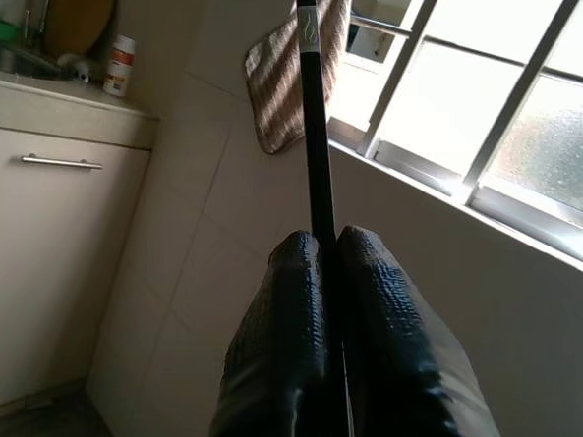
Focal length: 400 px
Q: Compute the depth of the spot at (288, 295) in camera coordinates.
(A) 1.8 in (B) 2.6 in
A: (B)
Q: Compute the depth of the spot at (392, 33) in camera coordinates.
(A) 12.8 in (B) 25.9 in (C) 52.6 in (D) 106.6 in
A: (B)
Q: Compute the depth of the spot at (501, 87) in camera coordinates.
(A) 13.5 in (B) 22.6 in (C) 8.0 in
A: (B)
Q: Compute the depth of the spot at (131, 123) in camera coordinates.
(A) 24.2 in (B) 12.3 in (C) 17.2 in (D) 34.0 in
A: (D)
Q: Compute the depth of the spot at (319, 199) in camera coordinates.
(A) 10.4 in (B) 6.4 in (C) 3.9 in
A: (C)
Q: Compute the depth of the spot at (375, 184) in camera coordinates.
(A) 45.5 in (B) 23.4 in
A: (B)
